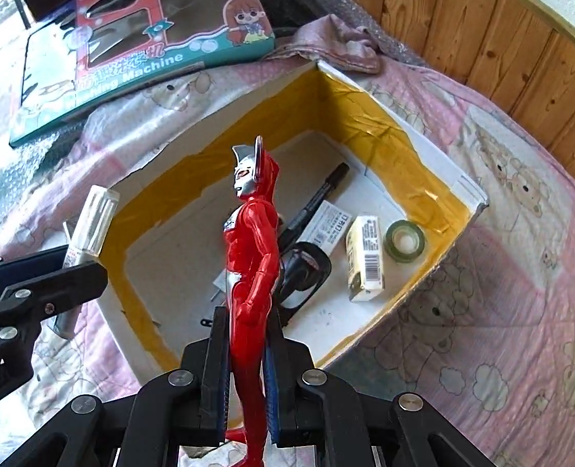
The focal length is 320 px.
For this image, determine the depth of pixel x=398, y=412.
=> ~6.5 cm
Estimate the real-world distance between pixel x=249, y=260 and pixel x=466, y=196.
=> ~23.9 cm
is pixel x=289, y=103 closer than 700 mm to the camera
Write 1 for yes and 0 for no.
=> 1
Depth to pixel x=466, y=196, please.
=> ~25.6 cm
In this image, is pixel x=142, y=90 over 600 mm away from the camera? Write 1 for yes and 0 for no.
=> 0
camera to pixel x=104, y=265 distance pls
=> ~26.9 cm
